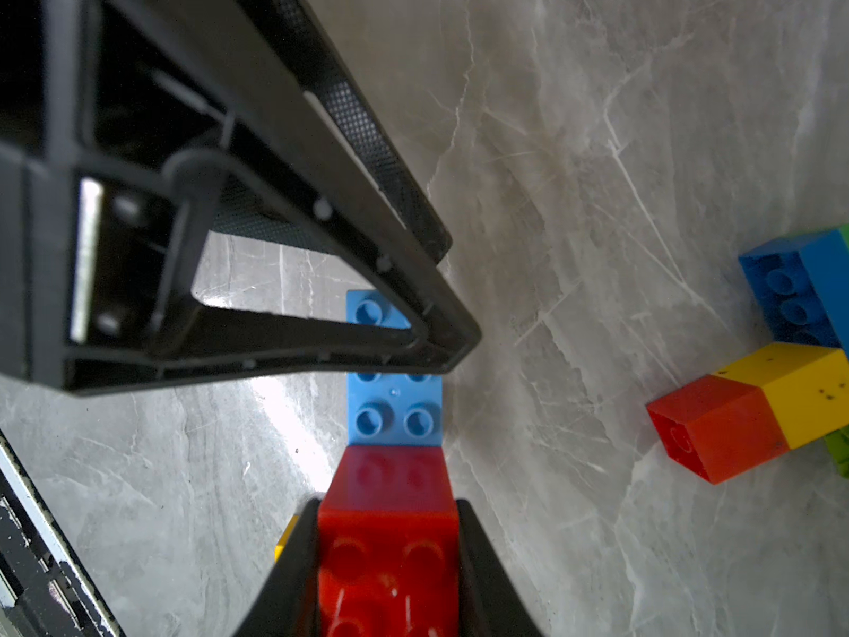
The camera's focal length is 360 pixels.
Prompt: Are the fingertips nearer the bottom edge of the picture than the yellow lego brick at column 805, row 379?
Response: yes

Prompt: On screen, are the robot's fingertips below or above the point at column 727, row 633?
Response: above

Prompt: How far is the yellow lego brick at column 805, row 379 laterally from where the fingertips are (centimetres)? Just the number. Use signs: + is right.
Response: +19.5

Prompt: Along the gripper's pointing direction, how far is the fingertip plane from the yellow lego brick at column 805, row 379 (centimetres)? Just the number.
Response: 7.7

